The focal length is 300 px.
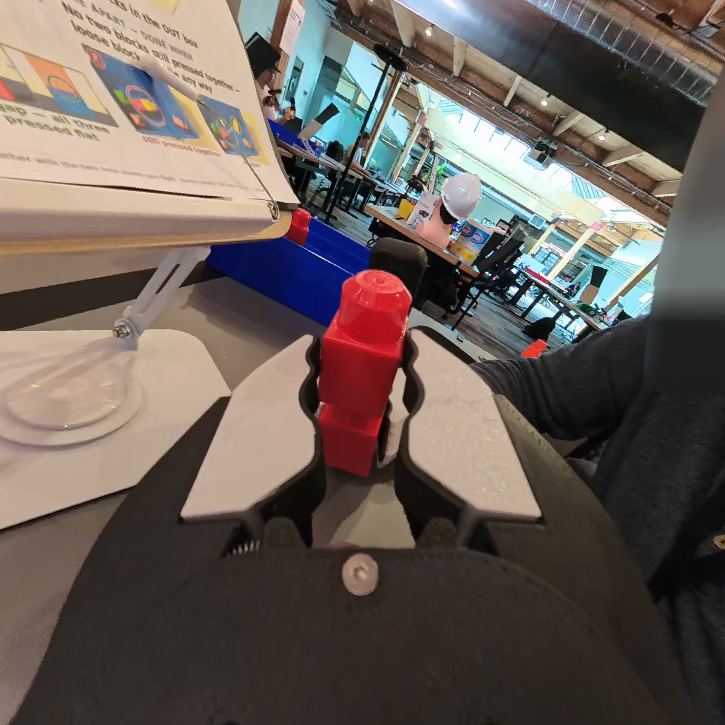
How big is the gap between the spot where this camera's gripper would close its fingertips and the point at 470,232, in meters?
1.849

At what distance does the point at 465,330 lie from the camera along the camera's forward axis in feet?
11.487

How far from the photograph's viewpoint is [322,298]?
0.476 metres

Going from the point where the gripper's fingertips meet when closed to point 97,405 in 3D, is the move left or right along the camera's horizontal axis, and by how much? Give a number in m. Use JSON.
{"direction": "left", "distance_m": 0.196}

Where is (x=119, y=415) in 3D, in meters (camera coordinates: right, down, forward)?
(-0.185, 0.040, 0.231)

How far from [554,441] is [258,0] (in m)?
6.822

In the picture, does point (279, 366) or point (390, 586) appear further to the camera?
point (279, 366)

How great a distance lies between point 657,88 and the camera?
278.2 cm

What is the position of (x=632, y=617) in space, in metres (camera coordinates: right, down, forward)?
(0.042, 0.040, 0.048)

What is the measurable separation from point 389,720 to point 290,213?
1.035 ft

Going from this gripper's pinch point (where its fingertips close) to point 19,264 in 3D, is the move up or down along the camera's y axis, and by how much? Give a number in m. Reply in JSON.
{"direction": "up", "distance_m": 0.088}

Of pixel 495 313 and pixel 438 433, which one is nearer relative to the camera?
pixel 438 433

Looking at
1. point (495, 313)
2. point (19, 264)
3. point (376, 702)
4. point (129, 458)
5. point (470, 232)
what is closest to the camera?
point (376, 702)

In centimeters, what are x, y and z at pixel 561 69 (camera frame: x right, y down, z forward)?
(198.7, -292.4, 303.4)

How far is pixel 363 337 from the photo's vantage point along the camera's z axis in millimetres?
114

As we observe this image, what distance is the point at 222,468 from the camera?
7.0cm

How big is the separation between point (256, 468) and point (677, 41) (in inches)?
171.90

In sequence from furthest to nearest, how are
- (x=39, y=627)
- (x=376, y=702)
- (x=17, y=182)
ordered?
1. (x=39, y=627)
2. (x=17, y=182)
3. (x=376, y=702)

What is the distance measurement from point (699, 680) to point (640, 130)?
4654mm

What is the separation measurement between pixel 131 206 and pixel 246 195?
9.4 cm

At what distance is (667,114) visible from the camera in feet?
9.483

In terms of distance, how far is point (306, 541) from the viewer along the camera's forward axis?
9.10 inches

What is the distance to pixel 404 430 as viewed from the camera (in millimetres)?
81

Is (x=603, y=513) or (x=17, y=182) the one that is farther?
(x=17, y=182)

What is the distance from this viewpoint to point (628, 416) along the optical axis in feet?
1.158

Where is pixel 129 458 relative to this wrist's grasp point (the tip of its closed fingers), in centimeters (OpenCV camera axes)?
(-16.5, 7.8, 7.3)

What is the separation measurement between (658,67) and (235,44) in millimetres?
4123
